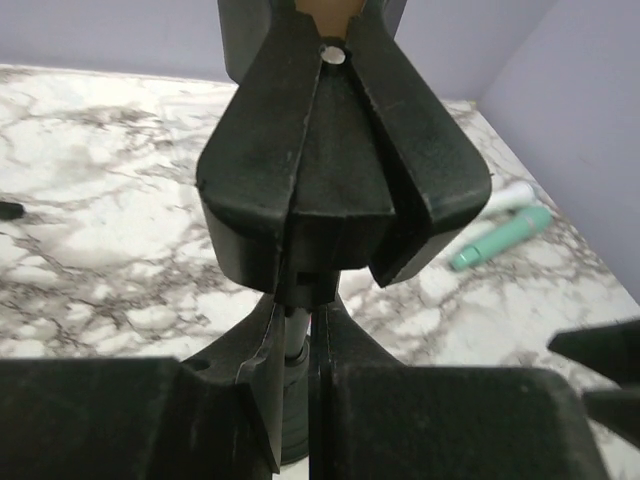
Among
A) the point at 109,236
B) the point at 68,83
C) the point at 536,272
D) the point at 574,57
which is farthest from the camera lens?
the point at 574,57

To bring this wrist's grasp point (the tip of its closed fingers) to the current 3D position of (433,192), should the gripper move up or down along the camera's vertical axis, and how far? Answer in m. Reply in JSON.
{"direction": "up", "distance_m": 0.027}

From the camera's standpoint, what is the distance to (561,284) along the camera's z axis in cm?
59.1

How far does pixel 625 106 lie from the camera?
0.652 meters

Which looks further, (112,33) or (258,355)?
(112,33)

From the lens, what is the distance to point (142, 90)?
495 mm

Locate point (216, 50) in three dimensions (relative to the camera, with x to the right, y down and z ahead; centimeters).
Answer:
(-14.6, -26.7, 53.3)

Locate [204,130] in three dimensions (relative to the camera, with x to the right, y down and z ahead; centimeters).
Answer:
(-15.0, -14.5, 49.6)

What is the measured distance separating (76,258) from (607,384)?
635 mm

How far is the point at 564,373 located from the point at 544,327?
0.062 meters

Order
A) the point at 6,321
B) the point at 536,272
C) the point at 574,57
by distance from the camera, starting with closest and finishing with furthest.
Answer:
1. the point at 6,321
2. the point at 536,272
3. the point at 574,57

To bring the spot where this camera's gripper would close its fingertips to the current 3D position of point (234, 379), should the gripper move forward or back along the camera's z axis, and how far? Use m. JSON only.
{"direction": "back", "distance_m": 0.085}

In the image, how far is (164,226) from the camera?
1.296 ft

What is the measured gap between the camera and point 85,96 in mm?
455

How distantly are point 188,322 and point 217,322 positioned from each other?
25 millimetres

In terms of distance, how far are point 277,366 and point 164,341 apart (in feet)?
0.862

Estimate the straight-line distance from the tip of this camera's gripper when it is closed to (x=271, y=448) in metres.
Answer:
0.066

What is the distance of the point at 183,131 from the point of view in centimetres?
48.0

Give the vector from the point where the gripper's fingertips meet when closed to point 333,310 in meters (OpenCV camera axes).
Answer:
(0.009, 0.000, -0.038)

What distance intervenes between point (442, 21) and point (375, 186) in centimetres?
70.6

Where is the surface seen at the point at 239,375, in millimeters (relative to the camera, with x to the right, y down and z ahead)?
(-14, 22, 67)

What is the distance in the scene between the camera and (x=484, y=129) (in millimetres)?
800

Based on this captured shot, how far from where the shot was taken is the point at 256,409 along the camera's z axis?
69 millimetres

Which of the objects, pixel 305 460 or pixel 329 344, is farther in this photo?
pixel 305 460

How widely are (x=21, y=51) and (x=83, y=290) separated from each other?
12.42 inches

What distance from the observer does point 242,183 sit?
62 millimetres

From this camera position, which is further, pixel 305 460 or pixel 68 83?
pixel 68 83
